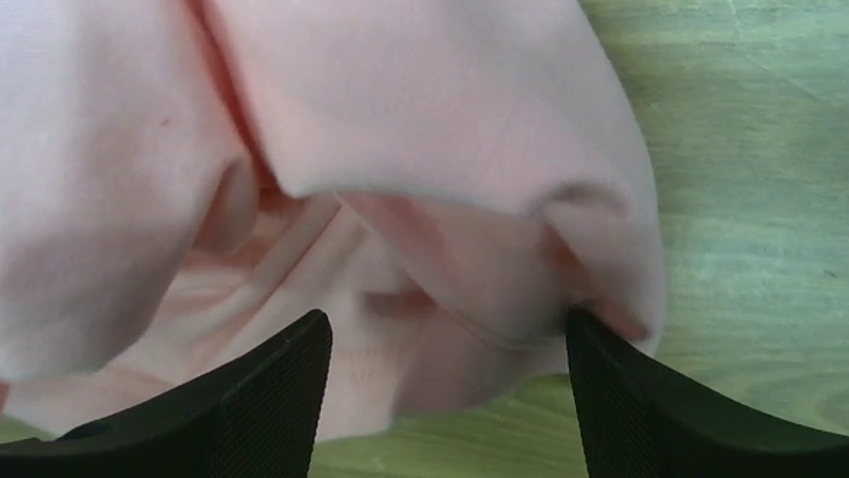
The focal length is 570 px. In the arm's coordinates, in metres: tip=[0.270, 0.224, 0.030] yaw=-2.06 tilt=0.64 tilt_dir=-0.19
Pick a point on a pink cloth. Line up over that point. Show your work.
Pink cloth: at (282, 106)
Spot straight below the gripper: (449, 318)
Error right in the picture ≈ -0.021 m
Error up in the picture ≈ 0.056 m
Picture right, in the arm's axes = (cos(yaw), sin(yaw)) = (cos(-2.06), sin(-2.06)) = (-0.470, -0.883)
Picture up, in the arm's axes = (-sin(yaw), cos(yaw)) = (0.883, -0.470)
Move = error right × picture right + error up × picture up = -0.021 × (-0.470, -0.883) + 0.056 × (0.883, -0.470) = (0.059, -0.008) m
Target = tip + move = (0.270, 0.224) + (0.059, -0.008) = (0.329, 0.216) m
Length of the move = √(0.059² + (-0.008)²) = 0.060 m
Lined up to begin with (within 0.02 m)? 0.060 ≥ 0.02, so no
